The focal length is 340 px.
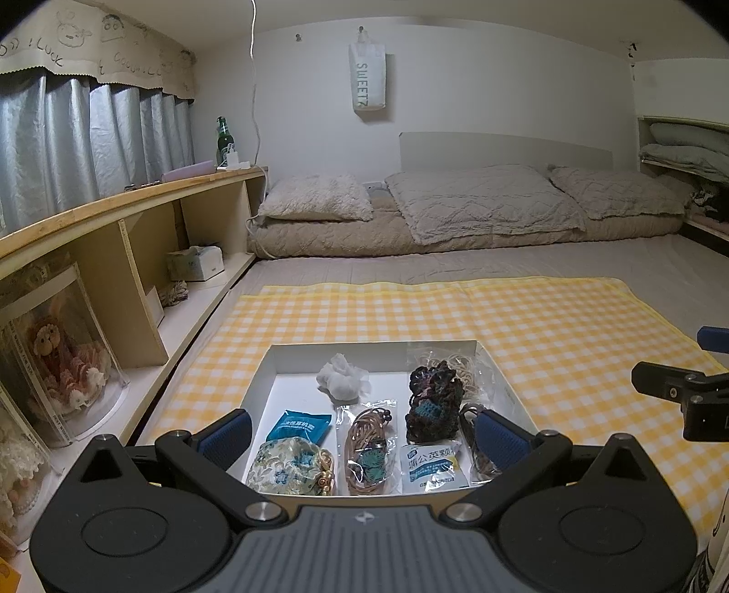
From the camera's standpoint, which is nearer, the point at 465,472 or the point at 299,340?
the point at 465,472

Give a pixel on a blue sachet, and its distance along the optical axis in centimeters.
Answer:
(299,427), 37.3 centimeters

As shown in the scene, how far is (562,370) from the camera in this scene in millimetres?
471

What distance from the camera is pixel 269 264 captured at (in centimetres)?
102.8

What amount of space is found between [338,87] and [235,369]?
1224 millimetres

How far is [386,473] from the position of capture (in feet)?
1.055

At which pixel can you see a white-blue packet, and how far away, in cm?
[433, 465], 31.1 cm

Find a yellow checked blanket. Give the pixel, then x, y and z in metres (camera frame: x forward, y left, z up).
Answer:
(547, 329), at (0.589, -0.353, 0.007)

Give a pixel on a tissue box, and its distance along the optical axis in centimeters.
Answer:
[196, 262], 83.8 centimeters

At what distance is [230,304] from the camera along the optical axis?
75.4cm

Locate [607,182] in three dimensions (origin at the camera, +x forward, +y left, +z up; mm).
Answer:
(1116, -1083, 666)

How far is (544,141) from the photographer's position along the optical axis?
124.6cm

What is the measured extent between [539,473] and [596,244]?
1.342 meters

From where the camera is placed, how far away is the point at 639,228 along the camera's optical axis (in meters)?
1.055

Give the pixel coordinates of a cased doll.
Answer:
(59, 361)

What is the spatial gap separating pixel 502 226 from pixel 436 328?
652mm

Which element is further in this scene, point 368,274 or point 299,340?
point 368,274

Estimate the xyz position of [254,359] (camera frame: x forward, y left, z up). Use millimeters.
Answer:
(546, 182, -44)

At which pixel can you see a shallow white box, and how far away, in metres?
(292, 354), 0.499 metres

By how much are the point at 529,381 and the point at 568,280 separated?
0.477 m

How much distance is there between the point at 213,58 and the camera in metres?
0.997

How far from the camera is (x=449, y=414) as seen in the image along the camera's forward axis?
13.83 inches

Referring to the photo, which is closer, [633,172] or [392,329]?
[392,329]
